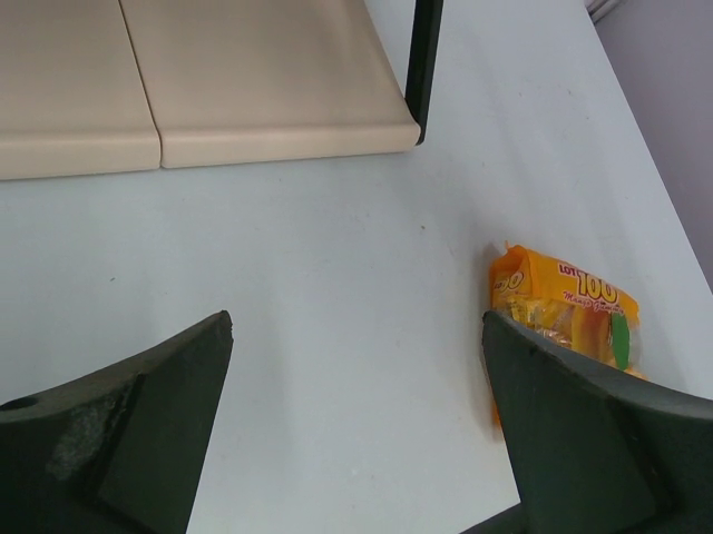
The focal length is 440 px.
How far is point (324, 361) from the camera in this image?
315 millimetres

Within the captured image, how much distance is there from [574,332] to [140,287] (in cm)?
33.2

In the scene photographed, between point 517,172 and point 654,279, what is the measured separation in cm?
25.0

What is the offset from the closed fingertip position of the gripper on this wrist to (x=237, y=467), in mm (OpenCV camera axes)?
(-63, 104, 117)

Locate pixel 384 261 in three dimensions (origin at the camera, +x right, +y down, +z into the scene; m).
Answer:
(0.032, -0.004, 0.369)

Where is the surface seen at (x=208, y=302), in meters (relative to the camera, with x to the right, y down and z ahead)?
(-0.090, 0.023, 0.291)

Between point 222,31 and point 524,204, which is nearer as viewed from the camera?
point 222,31

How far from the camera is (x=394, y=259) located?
37.5cm

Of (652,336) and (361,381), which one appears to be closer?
(361,381)

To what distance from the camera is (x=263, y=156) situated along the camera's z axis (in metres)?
0.330

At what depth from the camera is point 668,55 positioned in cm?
71.4

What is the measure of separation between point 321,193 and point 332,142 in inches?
1.60

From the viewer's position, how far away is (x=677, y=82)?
0.707m

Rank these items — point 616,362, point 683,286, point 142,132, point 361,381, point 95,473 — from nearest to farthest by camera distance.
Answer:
point 95,473
point 142,132
point 361,381
point 616,362
point 683,286

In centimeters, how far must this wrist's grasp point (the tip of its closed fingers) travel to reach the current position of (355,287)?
19.8

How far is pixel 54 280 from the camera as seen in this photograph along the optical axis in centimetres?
25.4

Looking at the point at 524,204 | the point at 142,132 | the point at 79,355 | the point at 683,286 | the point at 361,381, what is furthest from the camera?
the point at 683,286

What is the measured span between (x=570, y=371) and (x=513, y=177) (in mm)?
441

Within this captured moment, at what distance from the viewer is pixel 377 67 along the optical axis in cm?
40.4

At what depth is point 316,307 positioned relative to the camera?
32.6 centimetres

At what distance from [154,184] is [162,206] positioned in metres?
0.017

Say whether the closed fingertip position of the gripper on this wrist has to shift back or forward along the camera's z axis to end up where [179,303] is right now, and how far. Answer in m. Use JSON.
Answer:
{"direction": "forward", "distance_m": 0.132}

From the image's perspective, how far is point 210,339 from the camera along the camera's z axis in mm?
131

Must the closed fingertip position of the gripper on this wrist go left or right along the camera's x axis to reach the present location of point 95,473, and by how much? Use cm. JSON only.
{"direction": "left", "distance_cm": 4.1}

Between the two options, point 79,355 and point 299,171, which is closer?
point 79,355

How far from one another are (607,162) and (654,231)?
117 mm

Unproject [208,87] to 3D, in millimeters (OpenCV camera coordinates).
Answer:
(-96, -127, 312)
